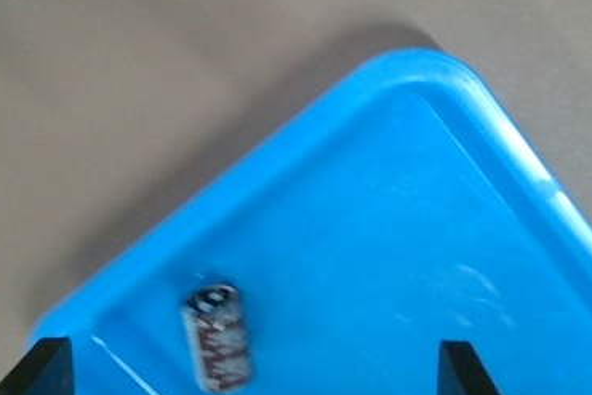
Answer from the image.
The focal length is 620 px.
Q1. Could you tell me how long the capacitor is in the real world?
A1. 0.052 m end to end.

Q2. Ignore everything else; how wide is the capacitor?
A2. My estimate is 0.027 m.

